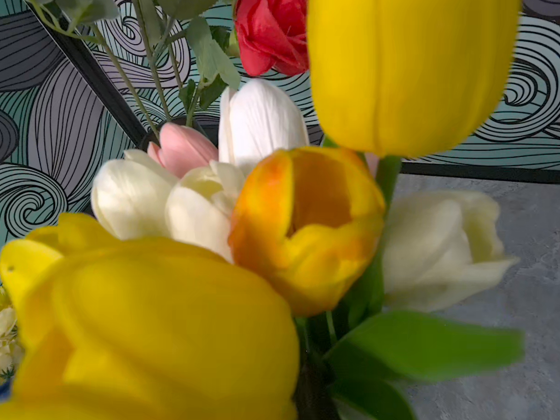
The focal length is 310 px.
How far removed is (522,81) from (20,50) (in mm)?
757

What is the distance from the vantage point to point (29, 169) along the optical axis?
1.750ft

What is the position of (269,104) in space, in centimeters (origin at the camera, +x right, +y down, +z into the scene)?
(-0.4, -3.4, 10.5)

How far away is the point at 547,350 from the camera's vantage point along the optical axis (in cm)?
31.9

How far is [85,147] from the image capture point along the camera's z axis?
618mm

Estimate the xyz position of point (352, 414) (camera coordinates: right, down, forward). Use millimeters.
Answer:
(18, 47, 80)

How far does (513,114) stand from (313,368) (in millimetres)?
479

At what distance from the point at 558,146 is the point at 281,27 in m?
0.447

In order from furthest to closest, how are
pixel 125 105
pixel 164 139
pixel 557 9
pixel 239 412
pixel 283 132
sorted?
1. pixel 125 105
2. pixel 557 9
3. pixel 164 139
4. pixel 283 132
5. pixel 239 412

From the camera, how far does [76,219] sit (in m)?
0.079

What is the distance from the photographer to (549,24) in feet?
1.101

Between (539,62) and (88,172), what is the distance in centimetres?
75.7

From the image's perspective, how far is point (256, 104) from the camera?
0.105 meters

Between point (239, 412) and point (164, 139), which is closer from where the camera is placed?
point (239, 412)

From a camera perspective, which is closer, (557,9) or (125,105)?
(557,9)

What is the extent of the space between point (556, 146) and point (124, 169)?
21.13 inches

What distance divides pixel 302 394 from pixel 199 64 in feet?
0.746

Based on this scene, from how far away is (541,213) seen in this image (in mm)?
398

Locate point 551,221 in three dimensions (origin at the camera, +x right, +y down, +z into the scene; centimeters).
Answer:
(32.8, 1.2, 38.9)

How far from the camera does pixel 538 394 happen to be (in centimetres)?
30.2

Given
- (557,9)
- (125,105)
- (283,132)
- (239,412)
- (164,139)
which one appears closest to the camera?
(239,412)

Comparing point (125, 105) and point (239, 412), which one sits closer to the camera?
point (239, 412)

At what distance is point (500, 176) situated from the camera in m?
0.462
